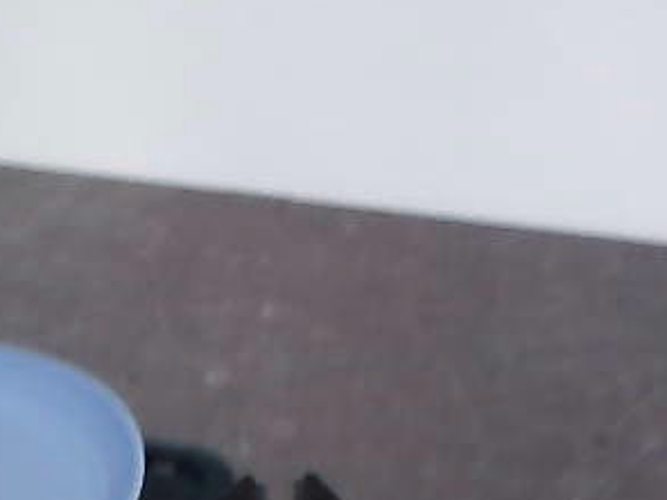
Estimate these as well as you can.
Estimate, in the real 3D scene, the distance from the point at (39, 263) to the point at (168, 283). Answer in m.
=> 0.079
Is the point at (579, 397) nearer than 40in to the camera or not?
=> Yes.
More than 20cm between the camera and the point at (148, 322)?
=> Yes.
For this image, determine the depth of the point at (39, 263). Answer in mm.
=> 599
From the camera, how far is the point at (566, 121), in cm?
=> 72.4
